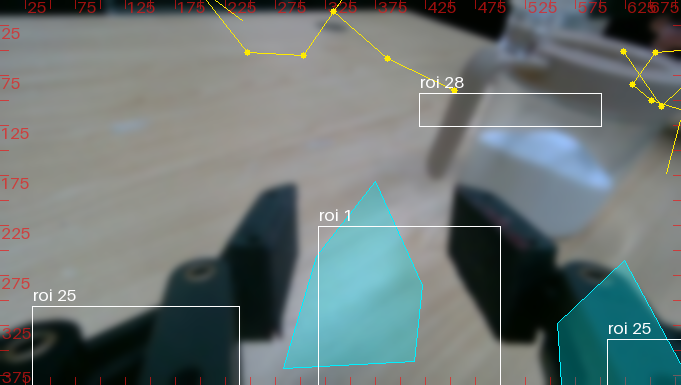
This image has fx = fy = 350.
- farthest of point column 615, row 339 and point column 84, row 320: Point column 84, row 320.
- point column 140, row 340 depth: 6.3cm.
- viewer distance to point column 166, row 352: 4.8cm.
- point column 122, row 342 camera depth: 6.1cm.
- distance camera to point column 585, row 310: 6.0cm.
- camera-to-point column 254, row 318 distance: 7.4cm.
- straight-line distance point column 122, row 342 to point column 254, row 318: 2.4cm.
